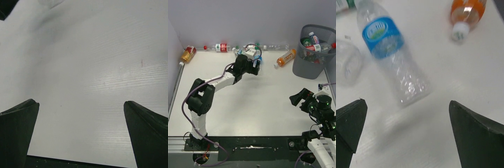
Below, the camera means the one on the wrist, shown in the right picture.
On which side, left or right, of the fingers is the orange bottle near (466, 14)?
right

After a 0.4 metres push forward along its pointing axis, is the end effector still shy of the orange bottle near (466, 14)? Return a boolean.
false

